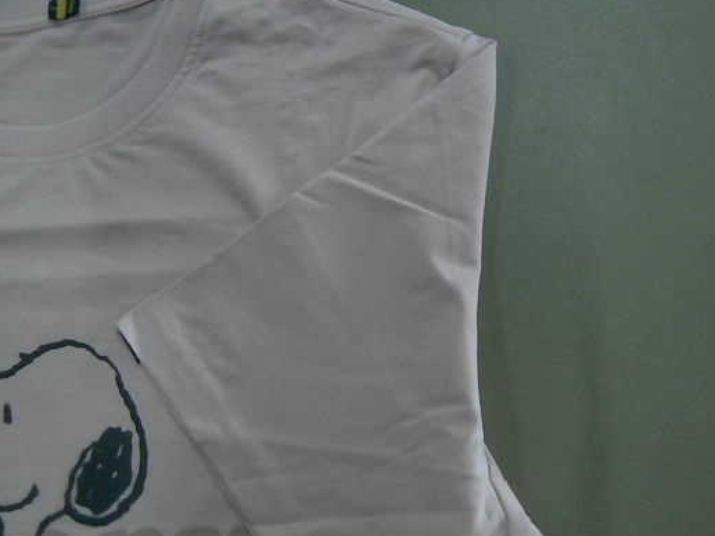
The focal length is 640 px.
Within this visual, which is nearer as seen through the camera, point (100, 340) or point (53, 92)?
point (100, 340)

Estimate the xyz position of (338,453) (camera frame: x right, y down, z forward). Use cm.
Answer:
(-0.8, 7.6, 26.6)

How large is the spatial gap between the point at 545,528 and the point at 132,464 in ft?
0.566

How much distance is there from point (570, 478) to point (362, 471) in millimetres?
83

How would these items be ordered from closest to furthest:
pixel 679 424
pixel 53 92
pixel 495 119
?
pixel 679 424 → pixel 495 119 → pixel 53 92

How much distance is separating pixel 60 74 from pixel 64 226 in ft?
0.252

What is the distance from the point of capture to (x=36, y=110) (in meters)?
0.306

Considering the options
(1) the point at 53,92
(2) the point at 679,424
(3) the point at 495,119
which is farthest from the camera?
(1) the point at 53,92

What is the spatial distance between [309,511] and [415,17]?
222 millimetres

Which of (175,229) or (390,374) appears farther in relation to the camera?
(175,229)

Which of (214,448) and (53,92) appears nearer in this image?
(214,448)

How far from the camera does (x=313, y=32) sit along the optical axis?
11.74 inches

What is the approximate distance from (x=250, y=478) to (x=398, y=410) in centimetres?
6.8

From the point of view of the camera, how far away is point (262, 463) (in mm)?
270

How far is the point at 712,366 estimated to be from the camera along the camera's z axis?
0.859 feet

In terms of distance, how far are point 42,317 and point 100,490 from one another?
81mm

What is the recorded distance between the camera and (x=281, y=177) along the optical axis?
28.9cm

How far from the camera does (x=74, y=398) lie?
0.929 ft

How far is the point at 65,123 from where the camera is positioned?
30.3cm

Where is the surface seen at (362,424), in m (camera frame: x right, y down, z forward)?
(0.002, 0.064, 0.267)

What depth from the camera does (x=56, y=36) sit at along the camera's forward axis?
0.311m

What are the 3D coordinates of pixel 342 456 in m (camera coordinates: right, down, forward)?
(-0.006, 0.077, 0.266)

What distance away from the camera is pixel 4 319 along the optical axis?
0.957 feet
